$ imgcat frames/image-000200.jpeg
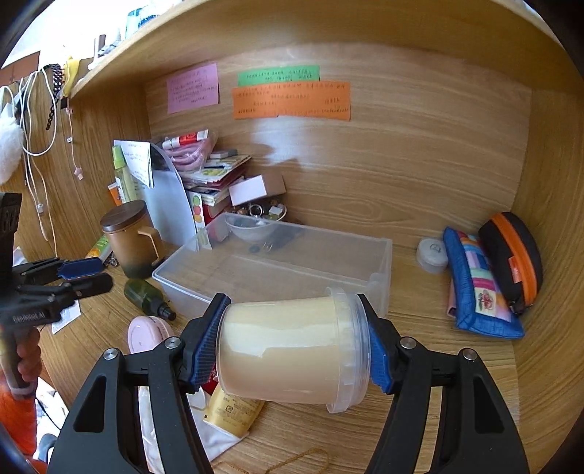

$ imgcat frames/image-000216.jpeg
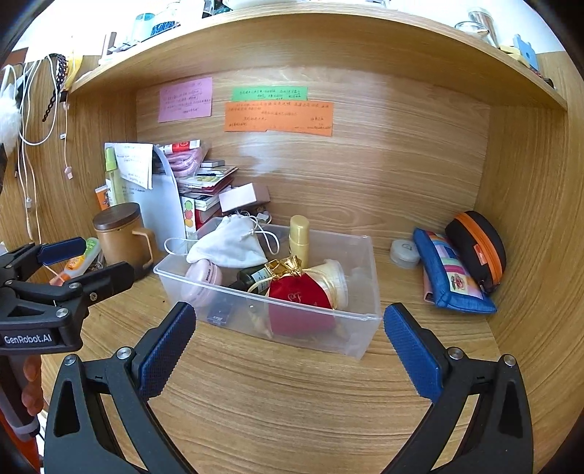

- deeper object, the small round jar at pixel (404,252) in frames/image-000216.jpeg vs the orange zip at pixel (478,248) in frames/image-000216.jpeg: The small round jar
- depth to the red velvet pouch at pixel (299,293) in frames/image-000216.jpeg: 23 cm
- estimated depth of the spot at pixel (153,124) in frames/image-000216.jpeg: 41 cm
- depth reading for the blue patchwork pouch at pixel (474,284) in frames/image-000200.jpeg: 21 cm
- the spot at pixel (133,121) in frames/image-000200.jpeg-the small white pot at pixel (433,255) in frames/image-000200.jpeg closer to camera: The small white pot at pixel (433,255) in frames/image-000200.jpeg
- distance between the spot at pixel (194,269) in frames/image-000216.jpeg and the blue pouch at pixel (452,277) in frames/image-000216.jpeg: 36 cm
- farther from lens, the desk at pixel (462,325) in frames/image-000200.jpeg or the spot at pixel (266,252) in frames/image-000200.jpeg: The spot at pixel (266,252) in frames/image-000200.jpeg
